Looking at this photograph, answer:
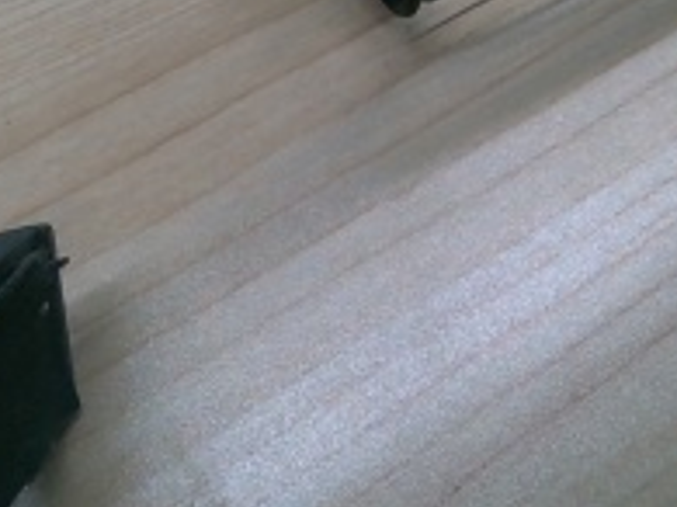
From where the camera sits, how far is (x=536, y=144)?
110 millimetres

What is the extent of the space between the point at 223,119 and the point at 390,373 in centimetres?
4.5

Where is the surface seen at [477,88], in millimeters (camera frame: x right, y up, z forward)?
(21, 25, 115)

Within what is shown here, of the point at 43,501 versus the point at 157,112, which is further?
the point at 157,112

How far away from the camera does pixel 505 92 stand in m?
0.114

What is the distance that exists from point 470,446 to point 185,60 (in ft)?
0.234

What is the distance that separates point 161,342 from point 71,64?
4.9 cm

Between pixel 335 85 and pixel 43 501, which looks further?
pixel 335 85

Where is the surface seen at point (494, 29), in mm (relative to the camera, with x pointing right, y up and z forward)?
(25, 36, 119)

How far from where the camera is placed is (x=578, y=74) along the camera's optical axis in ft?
0.378

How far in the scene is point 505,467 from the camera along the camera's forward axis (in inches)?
3.64

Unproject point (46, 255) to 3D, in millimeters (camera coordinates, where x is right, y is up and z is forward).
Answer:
(-30, 0, 78)

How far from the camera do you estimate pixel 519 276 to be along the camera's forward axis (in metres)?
0.102

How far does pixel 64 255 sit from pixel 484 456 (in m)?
0.061

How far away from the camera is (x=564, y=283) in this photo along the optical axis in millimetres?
102

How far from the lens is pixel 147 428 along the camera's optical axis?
95 mm

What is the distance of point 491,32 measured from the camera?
119 mm

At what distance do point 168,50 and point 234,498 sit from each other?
0.068 meters

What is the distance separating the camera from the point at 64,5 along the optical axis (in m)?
0.122

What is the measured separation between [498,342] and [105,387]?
1.99 inches
